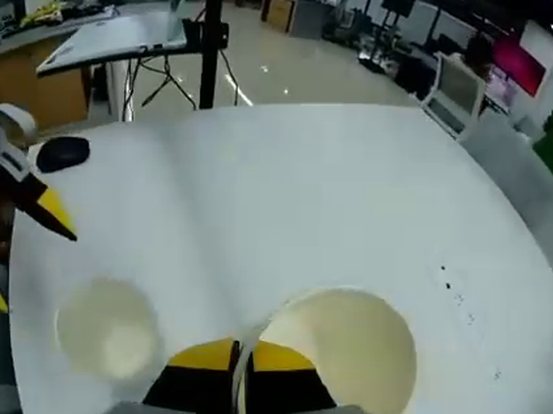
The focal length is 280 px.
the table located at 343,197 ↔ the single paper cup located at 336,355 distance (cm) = 33.2
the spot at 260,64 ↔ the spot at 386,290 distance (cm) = 278.7
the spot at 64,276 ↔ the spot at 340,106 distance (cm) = 71.4
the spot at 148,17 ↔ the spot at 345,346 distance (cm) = 73.4
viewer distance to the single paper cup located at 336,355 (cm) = 14.0
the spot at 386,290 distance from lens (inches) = 13.7
